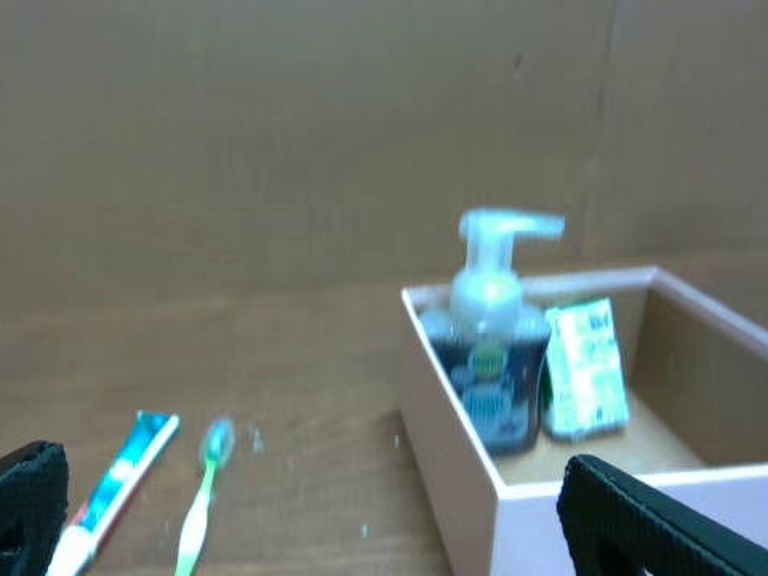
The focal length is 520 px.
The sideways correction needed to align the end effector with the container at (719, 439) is 10 in to the right.
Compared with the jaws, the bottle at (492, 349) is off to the right.
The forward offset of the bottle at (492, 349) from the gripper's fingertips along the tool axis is 8 in.
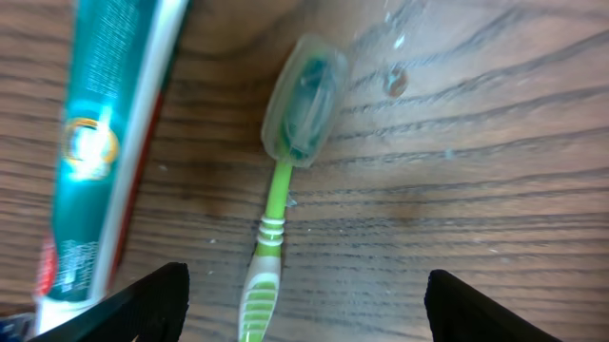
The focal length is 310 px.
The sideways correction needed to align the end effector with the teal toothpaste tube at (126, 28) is 2 in to the left.
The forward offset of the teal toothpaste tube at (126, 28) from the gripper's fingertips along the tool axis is 1 in.
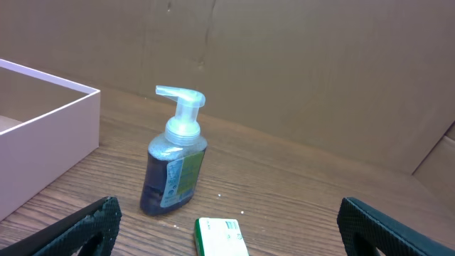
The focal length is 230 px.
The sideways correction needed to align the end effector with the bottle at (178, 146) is 2 in to the left.
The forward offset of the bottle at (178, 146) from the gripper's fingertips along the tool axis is 6 in.
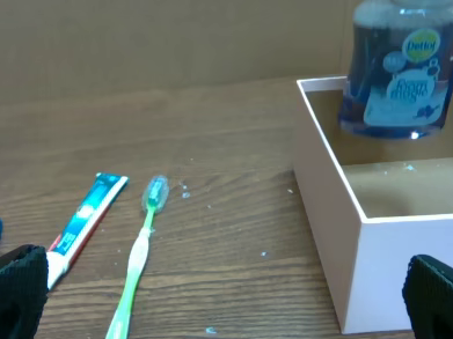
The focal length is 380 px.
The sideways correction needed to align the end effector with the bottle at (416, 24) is 5 in to the right.
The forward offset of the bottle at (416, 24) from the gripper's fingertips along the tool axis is 7 in.
